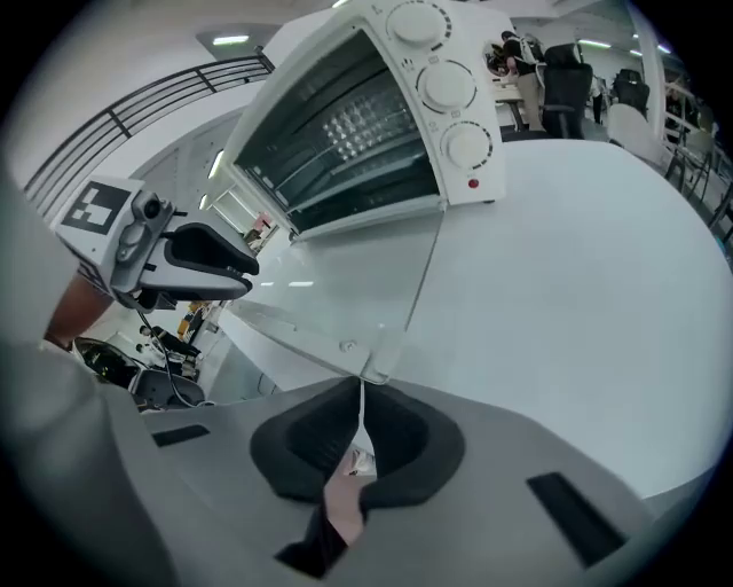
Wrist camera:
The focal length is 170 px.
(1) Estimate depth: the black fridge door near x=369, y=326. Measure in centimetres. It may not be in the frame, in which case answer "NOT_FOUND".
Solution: NOT_FOUND
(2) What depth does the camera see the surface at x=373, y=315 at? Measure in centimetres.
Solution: 20.2 centimeters
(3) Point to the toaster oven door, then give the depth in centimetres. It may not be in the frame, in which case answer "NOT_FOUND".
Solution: x=332, y=287, 26.8 centimeters
